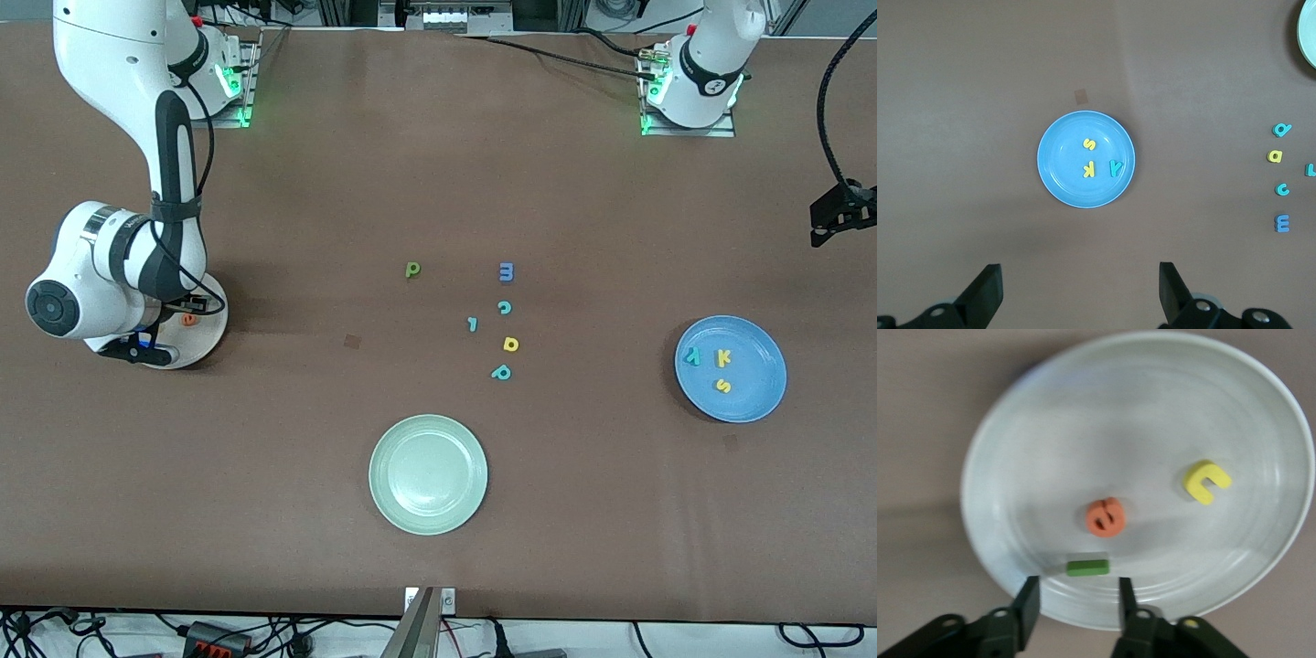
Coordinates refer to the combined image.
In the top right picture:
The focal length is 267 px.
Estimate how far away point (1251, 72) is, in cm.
53.3
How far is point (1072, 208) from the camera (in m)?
0.57
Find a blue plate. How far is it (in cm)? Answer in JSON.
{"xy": [1069, 185], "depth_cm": 56.2}
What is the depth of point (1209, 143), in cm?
54.9
